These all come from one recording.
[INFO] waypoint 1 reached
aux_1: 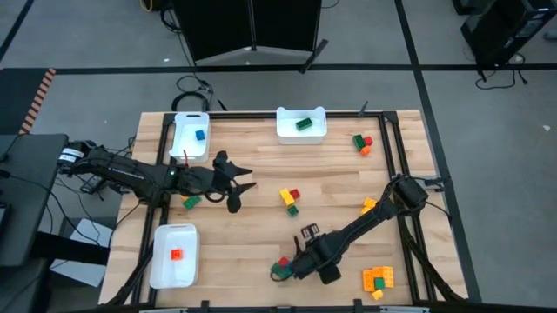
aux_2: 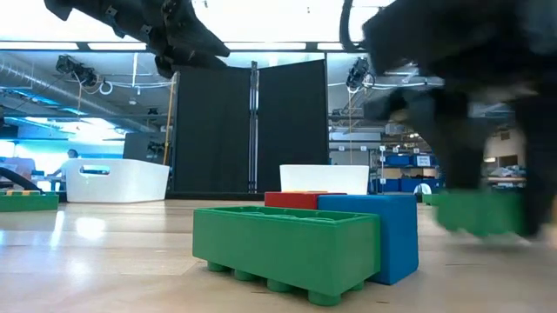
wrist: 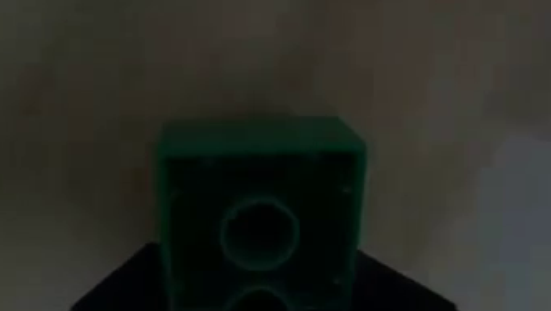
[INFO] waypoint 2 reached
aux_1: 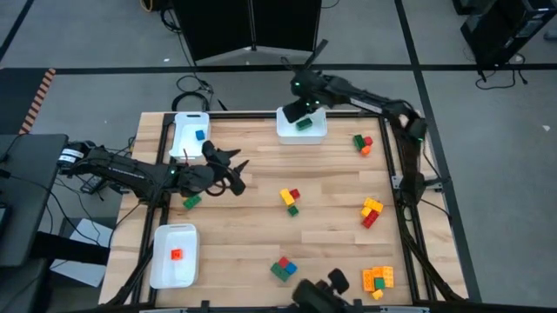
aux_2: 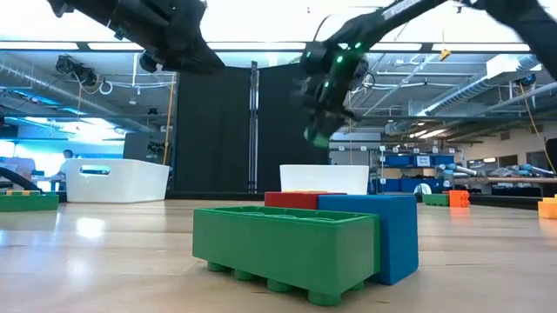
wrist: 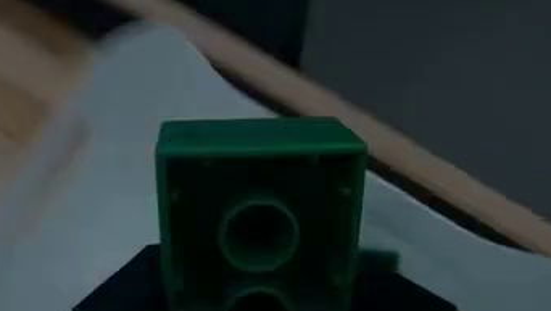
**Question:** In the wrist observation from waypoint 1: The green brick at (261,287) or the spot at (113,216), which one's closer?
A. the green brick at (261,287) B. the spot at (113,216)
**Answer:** A

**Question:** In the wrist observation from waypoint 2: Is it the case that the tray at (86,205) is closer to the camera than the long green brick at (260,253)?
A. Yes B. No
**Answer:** B

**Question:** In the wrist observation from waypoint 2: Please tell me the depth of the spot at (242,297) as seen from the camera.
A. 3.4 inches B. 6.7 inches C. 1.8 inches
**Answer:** A

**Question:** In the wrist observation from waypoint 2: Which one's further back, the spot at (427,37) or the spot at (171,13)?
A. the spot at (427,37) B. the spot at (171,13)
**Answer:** A

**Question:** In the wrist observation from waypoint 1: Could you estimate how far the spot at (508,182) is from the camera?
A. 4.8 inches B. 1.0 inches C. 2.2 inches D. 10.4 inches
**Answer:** A

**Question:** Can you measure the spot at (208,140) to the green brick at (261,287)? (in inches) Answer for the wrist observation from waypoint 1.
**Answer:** 1.0 inches.

